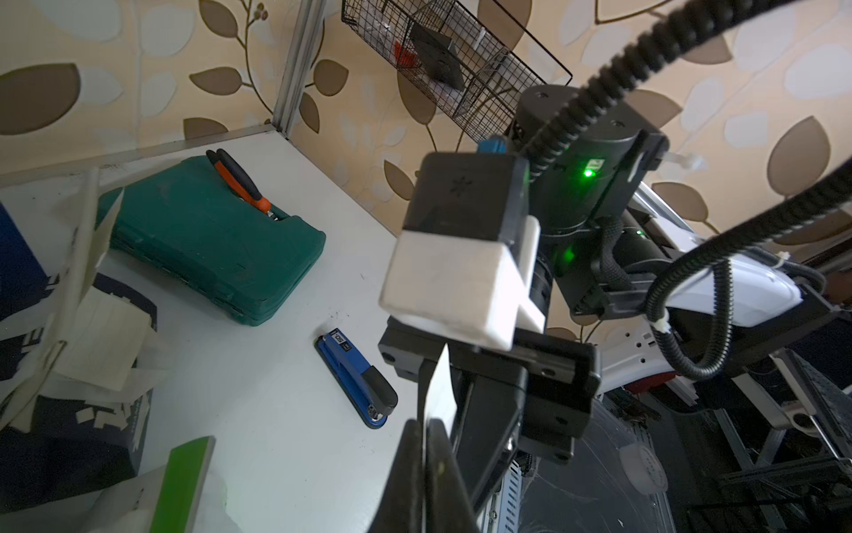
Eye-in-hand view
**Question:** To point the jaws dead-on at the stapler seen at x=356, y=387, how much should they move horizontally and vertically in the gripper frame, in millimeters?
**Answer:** 102 mm to the left, 267 mm down.

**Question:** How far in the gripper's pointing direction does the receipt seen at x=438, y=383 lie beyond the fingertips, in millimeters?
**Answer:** 7 mm.

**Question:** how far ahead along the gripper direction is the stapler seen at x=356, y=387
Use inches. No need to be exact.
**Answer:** 10 in.

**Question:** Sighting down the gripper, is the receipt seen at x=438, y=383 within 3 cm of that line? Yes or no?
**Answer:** Yes.

